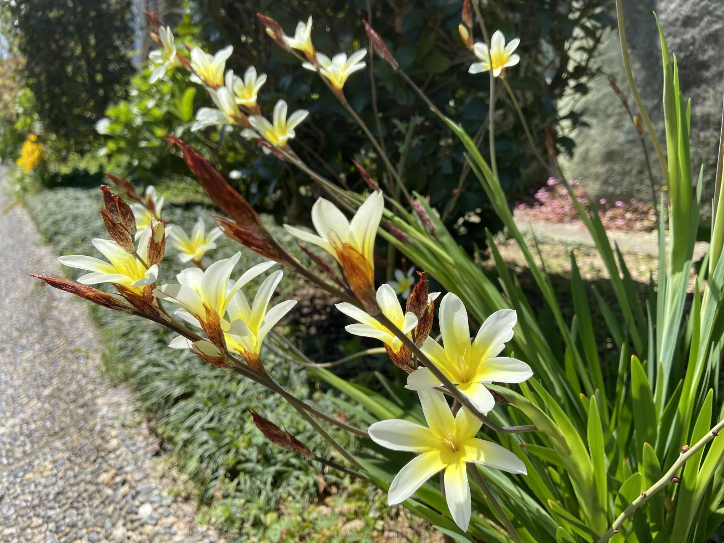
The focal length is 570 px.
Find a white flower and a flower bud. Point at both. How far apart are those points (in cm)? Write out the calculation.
White flower: at (441, 452), depth ~ 22.3 cm
Flower bud: at (233, 208), depth ~ 18.0 cm
Difference across the image ~ 11.6 cm
Depth difference = 22.3 - 18.0 = 4.3 cm
Total distance = sqrt(difference across the image**2 + depth difference**2) = sqrt(11.6**2 + 4.3**2) = 12.4 cm
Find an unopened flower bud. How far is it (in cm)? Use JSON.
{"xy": [87, 293], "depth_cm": 20.4}
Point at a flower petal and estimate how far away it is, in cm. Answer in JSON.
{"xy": [458, 494], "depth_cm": 20.5}
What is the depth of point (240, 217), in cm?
18.3
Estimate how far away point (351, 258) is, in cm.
18.0
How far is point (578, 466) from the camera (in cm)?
25.5
